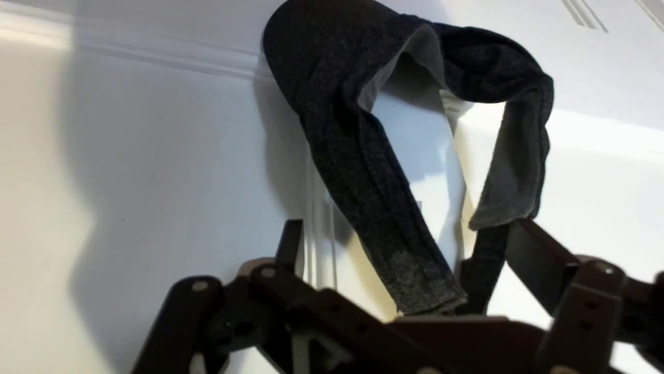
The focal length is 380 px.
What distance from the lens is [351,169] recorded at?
186 millimetres

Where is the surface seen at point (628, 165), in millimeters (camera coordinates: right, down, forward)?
(273, -22, 354)

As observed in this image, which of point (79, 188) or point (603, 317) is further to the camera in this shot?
point (79, 188)

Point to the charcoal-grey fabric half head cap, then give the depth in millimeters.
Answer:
(358,167), 185 millimeters

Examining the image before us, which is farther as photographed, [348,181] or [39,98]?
[39,98]

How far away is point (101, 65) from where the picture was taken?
25.4 centimetres

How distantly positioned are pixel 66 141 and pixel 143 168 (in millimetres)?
45

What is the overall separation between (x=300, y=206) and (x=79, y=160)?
0.412ft

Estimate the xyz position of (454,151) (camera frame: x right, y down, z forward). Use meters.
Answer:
(0.087, -0.028, 0.279)

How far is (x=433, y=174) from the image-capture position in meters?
0.262

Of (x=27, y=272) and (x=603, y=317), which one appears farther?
(x=27, y=272)

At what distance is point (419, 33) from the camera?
0.808ft

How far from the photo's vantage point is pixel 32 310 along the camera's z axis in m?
0.171

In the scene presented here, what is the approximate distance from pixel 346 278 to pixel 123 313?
0.362ft

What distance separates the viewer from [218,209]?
219 millimetres

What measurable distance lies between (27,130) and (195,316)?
191 millimetres

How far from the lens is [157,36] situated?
27.6cm

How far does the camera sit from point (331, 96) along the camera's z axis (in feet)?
0.687
